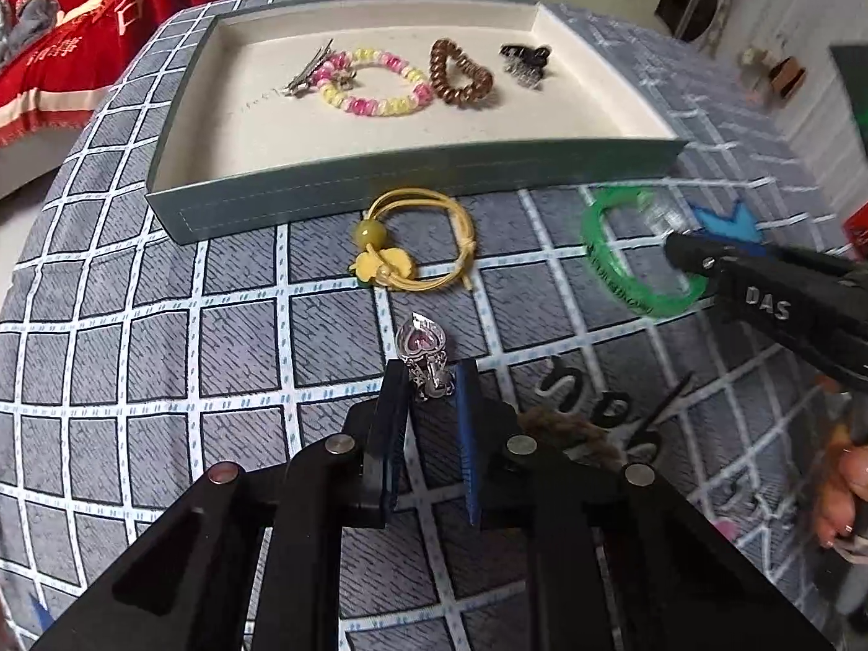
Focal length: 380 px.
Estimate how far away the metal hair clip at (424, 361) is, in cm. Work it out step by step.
Real span ≈ 3.2 cm
Opposite edges: (415, 313), (431, 397)
Apparent span = √((431 − 415)² + (397 − 313)²) = 86 px
Distance from the camera = focal length × real span / apparent span = 380 × 3.2 / 86 = 14.1 cm
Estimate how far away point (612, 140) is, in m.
0.170
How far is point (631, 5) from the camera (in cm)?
68.8
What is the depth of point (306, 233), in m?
0.160
